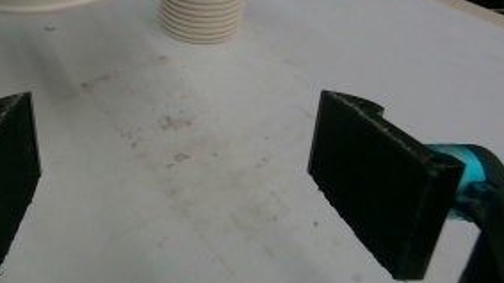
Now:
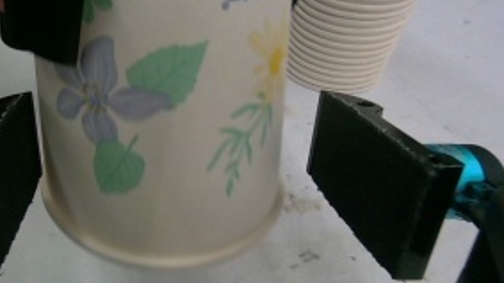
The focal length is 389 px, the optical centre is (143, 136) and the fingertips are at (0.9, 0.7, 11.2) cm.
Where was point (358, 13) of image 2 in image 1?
out of view
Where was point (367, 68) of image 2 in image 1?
[225, 19]
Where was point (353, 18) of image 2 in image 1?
out of view
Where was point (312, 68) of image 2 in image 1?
[180, 21]
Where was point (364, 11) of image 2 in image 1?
out of view
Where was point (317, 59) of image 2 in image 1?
[182, 13]
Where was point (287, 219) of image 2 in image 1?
[165, 135]
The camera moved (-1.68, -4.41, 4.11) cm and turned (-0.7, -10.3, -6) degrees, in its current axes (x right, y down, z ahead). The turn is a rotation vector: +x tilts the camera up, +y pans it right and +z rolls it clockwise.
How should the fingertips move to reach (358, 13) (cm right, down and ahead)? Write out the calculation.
In image 1: out of view, so can't triangulate
Depth ≈ 23.0 cm
Right of the camera ≈ 12.9 cm
Down from the camera ≈ -7.4 cm
Offset = (right, down, depth) - fingertips = (12.9, -7.4, 23.0) - (0.9, 0.7, 11.2) = (12.0, -8.1, 11.8) cm
Would the fingertips close on that exact spot? no
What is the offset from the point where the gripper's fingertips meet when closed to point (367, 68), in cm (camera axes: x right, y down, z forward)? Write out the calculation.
In image 1: (225, 19)
Lens distortion: small
Corrected for the turn = (225, 19) rotated by (0.7, 10.3, 6) degrees = (315, 20)
Shift in x = 315 - 367 = -52 px
Pixels from centre = 315 - 143 = 172 px
Depth = (focal length × move right - pixels from centre × move ahead) / shift = (389 × (-1.68) - 172 × 4.11) / (-52) = (-653.52 - 706.92) / (-52) = -1360.44 / (-52) = 26.2 cm
Right of the camera = (x - centre x) × depth / focal length = (367 - 143) × 26.2 / 389 = 15.1 cm
Down from the camera = (y - centre y) × depth / focal length = (68 - 136) × 26.2 / 389 = -4.6 cm
Offset = (right, down, depth) - fingertips = (15.1, -4.6, 26.2) - (0.9, 0.7, 11.2) = (14.2, -5.3, 15.0) cm
Would the fingertips close on that exact spot? no
